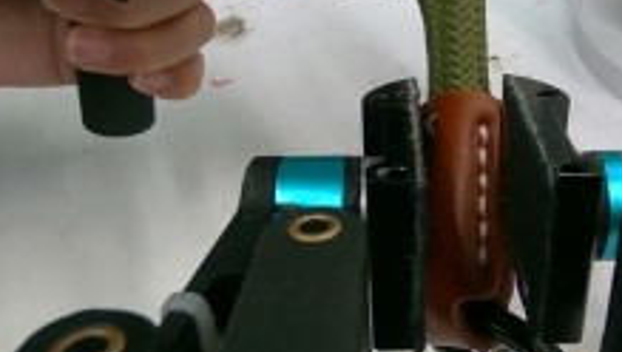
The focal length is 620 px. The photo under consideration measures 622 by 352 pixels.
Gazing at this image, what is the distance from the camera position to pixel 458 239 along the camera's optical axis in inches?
4.00

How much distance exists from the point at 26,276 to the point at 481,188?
206 millimetres

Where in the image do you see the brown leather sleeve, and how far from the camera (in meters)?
[464,211], 0.103 meters

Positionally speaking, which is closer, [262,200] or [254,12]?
[262,200]

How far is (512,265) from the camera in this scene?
10.2 centimetres

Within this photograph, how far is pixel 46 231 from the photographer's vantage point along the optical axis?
0.273 meters

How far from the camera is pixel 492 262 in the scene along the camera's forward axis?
0.102 meters

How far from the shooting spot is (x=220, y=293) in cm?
7.7

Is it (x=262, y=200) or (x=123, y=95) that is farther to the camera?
(x=123, y=95)

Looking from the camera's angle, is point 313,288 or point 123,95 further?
point 123,95

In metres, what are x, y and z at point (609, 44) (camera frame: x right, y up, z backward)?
(0.130, 0.058, -0.253)

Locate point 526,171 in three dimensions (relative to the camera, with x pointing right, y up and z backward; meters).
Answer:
(0.034, 0.001, -0.093)

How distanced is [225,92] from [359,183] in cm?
23.7

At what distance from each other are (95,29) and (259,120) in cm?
9.8

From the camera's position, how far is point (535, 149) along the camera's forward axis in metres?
0.088

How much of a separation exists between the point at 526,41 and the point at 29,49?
0.696 feet

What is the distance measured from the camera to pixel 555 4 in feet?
1.015

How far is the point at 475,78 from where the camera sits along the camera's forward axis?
0.385 feet
